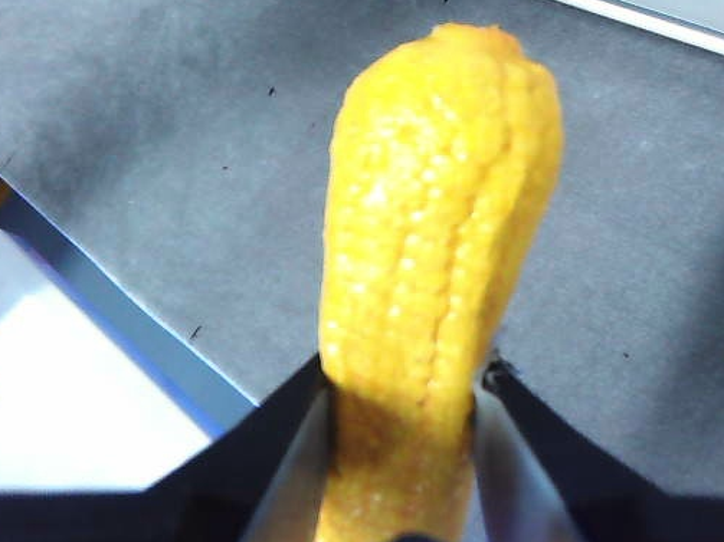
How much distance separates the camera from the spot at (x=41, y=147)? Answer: About 47.6 centimeters.
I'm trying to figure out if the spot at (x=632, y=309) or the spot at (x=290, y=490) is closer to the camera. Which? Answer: The spot at (x=290, y=490).
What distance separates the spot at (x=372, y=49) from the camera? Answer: About 39.3 centimeters.
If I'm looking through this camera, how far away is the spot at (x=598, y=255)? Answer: About 30.8 centimeters.
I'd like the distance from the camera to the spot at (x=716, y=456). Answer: About 26.8 centimeters.
